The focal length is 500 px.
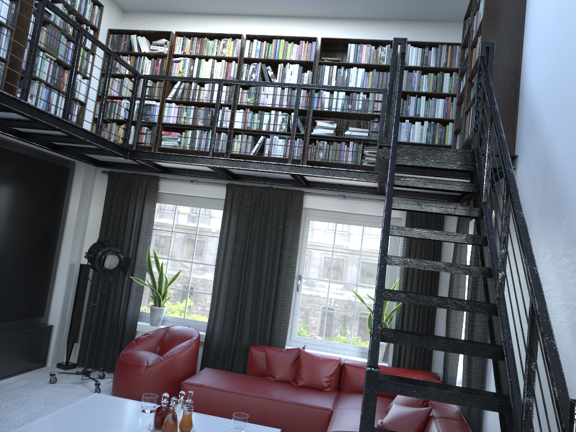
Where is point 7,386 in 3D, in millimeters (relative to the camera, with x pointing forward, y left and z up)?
(4947, 2783, -1893)

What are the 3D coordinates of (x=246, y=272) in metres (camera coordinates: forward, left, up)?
(5.73, 0.48, -0.88)

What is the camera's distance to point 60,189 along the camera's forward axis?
5.85m

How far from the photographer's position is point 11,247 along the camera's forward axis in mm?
5174

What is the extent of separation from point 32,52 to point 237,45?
265 centimetres

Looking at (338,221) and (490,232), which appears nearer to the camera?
(490,232)

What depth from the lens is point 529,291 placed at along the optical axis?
1.92 m

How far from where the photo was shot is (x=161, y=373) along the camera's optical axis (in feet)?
16.0

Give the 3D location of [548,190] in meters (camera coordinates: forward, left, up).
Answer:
(2.72, -1.42, 0.03)

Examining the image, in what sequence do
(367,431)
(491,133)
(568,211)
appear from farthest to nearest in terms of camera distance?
(491,133), (568,211), (367,431)

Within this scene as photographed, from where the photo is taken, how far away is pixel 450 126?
17.6 feet

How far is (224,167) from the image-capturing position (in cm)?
507

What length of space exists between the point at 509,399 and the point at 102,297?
16.8 ft

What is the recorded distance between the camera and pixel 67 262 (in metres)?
5.96

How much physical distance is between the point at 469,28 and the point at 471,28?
0.50ft

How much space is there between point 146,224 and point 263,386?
2428 mm

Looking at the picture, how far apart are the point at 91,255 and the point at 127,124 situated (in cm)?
144

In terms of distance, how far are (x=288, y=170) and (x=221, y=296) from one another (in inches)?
69.6

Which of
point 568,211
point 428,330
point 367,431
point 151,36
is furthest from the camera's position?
point 151,36

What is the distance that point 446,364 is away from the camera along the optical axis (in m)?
4.94

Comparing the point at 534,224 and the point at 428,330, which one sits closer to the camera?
the point at 534,224

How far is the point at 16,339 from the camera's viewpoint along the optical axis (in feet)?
17.3
